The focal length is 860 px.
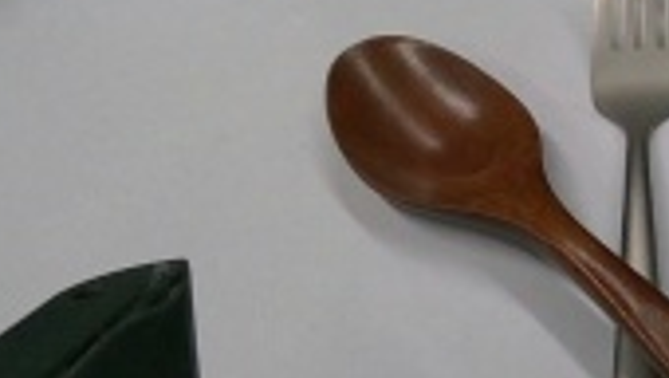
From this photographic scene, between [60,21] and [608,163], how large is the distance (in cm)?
18.9

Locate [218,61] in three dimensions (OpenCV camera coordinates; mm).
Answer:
(-32, -37, 261)

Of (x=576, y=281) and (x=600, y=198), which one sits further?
(x=600, y=198)

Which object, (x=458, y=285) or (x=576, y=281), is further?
(x=458, y=285)

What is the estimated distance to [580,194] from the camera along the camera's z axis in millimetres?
185

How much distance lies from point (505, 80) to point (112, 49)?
0.412ft

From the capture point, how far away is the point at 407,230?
19.3 cm

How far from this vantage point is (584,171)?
18.9 cm

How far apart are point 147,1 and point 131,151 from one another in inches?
2.93

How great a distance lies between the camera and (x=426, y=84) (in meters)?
0.197

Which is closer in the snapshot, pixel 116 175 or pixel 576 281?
pixel 576 281

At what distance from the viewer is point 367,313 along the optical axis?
0.590ft

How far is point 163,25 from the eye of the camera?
0.927 ft

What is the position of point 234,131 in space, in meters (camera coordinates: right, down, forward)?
(-0.025, -0.015, 0.235)

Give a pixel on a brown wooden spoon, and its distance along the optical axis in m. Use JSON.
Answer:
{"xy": [474, 159], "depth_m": 0.180}

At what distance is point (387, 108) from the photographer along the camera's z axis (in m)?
0.195

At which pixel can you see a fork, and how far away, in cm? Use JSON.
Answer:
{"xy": [631, 49], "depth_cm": 21.3}

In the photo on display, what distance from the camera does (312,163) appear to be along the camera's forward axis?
21.8 cm

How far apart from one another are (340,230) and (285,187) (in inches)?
0.89
